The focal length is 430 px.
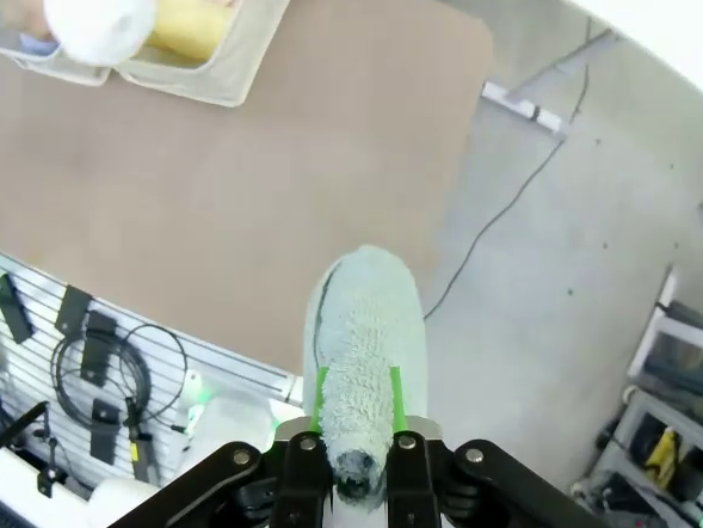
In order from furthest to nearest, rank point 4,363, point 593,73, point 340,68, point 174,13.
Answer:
point 593,73 → point 4,363 → point 340,68 → point 174,13

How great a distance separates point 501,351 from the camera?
1.56 meters

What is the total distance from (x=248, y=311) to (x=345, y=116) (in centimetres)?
30.5

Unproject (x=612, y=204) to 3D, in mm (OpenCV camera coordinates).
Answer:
(1036, -241, 1500)

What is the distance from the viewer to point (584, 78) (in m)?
1.44

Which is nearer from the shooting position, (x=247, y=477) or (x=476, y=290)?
(x=247, y=477)

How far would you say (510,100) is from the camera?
4.585 feet

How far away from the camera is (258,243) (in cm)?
59.4

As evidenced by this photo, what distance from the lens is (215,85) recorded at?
1.591 ft

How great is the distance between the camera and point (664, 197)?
1500mm

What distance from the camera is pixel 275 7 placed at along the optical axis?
515 millimetres

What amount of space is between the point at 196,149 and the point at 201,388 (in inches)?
17.32

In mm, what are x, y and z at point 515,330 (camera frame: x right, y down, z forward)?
(616, 247, 1546)

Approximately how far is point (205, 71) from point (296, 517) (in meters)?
0.47

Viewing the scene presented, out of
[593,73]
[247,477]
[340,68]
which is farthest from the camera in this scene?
[593,73]

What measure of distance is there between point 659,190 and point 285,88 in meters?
1.67

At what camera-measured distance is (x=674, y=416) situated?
1.23 meters

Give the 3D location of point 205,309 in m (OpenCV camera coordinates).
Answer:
(-0.211, 0.066, 0.604)

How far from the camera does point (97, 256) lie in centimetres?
59.2

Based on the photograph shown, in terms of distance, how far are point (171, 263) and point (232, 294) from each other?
0.336ft

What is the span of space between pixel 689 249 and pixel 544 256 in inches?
31.11

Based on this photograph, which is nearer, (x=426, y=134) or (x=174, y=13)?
(x=174, y=13)

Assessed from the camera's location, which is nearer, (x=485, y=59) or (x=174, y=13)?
(x=174, y=13)
